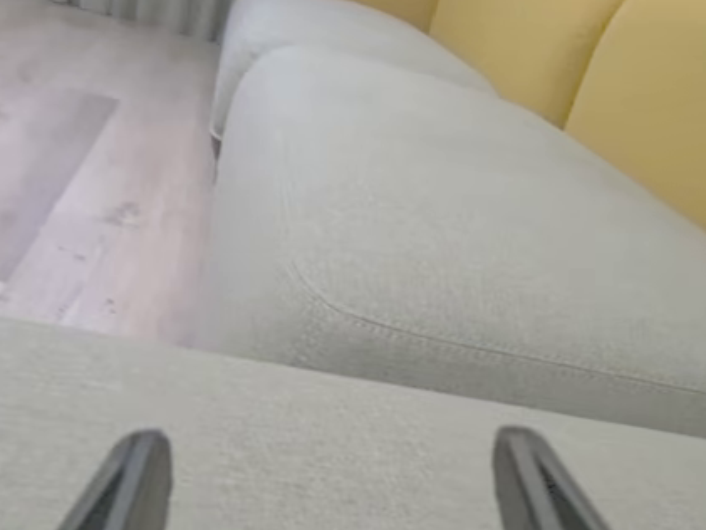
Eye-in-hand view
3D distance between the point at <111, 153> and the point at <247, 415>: 159.4 centimetres.
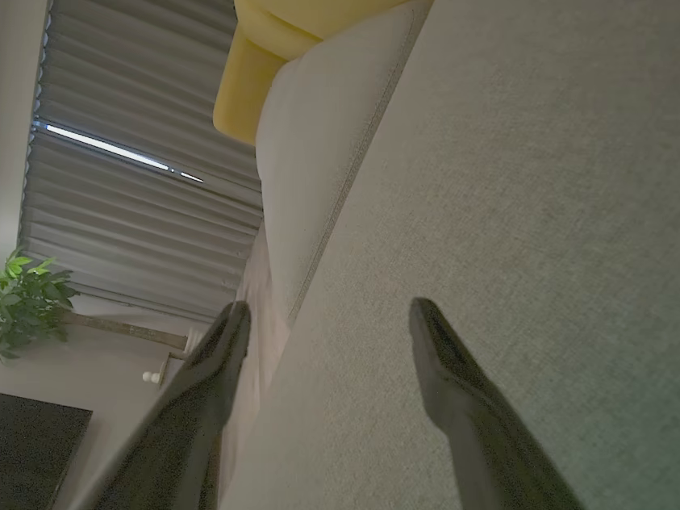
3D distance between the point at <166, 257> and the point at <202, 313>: 69.1 centimetres.
